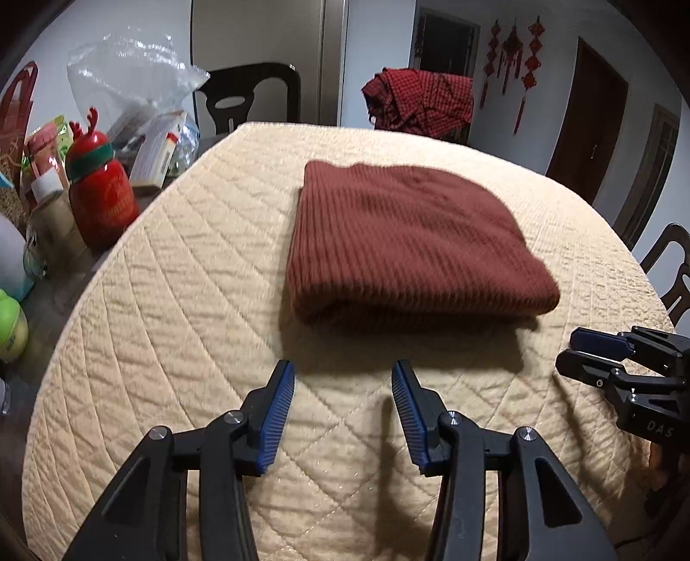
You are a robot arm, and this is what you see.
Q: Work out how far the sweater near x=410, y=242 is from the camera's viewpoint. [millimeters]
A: Around 154 millimeters.
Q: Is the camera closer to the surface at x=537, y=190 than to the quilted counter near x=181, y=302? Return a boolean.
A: false
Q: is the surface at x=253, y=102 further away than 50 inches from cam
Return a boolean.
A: false
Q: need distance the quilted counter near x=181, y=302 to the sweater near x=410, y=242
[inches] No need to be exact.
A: Around 6 inches, point to point.
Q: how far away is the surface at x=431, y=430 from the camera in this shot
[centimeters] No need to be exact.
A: About 7 centimeters from the camera.
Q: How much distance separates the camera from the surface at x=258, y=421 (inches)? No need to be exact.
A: Maybe 3 inches.
